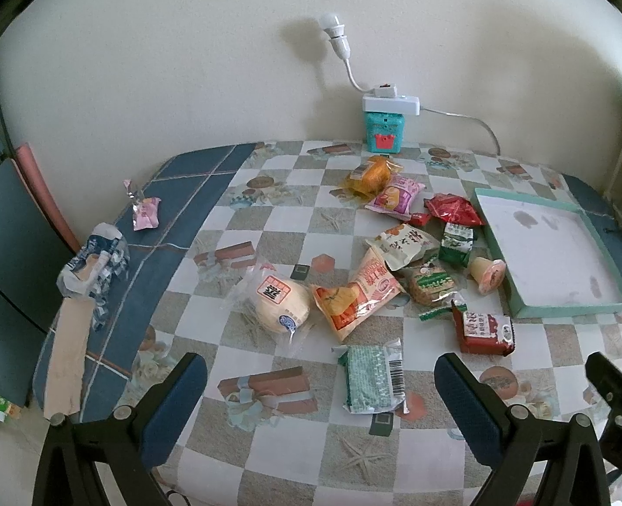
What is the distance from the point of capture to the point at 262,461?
0.18m

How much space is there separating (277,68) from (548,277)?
0.65m

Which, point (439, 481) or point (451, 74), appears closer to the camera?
point (439, 481)

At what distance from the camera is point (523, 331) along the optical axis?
0.781 ft

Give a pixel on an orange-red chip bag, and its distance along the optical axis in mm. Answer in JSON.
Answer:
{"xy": [356, 295], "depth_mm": 261}

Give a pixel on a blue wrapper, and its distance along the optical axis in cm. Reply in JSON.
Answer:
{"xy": [94, 270], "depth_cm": 33.7}

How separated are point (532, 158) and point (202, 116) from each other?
869 millimetres

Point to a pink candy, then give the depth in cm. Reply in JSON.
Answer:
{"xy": [146, 211], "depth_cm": 43.6}

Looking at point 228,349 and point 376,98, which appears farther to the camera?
point 376,98

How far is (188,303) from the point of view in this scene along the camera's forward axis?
32.1 centimetres

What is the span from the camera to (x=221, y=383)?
0.803 ft

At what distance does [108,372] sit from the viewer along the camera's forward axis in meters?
0.25

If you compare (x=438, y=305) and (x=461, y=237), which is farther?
(x=461, y=237)

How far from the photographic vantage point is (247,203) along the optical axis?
1.488 ft

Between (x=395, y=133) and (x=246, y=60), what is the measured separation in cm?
37.2

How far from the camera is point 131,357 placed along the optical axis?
27.0 cm

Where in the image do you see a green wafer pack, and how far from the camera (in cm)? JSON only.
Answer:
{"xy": [373, 378], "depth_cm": 21.0}

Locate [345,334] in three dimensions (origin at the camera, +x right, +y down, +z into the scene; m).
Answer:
(0.034, 0.081, 0.257)

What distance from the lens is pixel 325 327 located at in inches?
11.01

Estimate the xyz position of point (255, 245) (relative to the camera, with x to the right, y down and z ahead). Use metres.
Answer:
(-0.080, -0.012, 0.380)

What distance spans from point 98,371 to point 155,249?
8.82 inches
